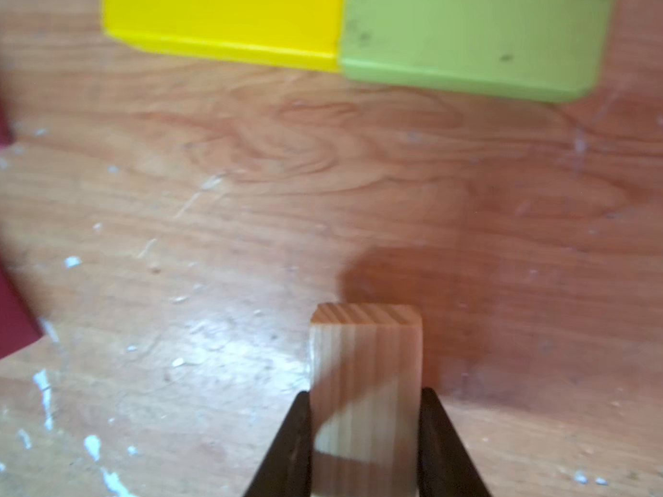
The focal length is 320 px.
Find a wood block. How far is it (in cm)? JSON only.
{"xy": [365, 340], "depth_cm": 7.8}
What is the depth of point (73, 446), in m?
0.12
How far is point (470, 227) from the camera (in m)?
0.10
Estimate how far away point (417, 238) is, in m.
0.10
